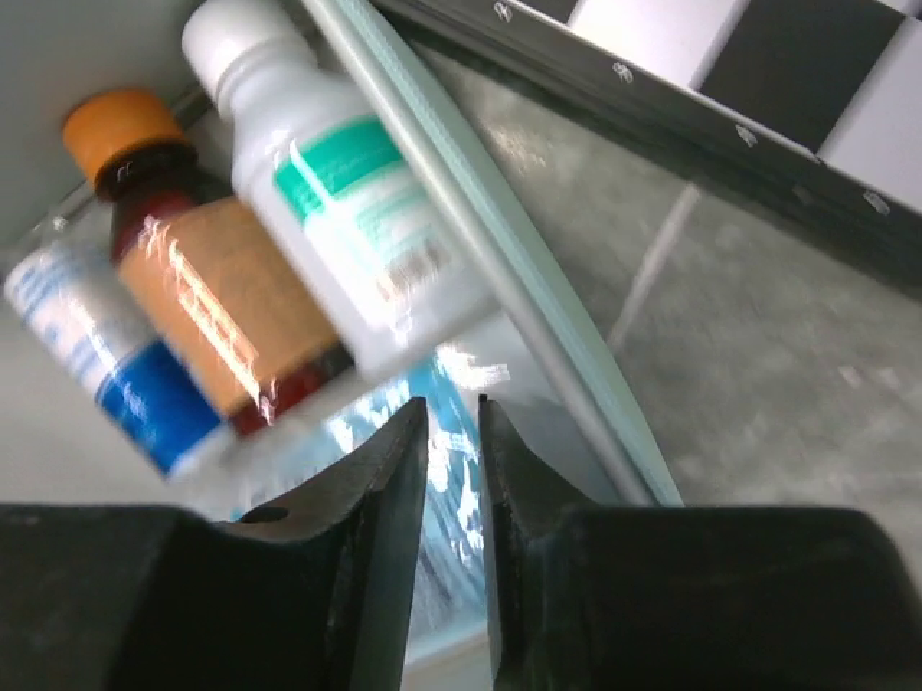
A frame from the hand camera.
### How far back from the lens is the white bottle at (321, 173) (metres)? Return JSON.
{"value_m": 0.133}

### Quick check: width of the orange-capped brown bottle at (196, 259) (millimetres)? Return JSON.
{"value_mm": 38}

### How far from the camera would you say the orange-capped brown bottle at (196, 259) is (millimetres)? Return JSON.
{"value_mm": 145}

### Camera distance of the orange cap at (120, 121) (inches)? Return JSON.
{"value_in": 5.9}

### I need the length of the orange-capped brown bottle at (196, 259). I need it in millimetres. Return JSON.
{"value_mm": 98}

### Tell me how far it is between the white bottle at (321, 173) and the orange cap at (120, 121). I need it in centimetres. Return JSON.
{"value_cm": 6.3}

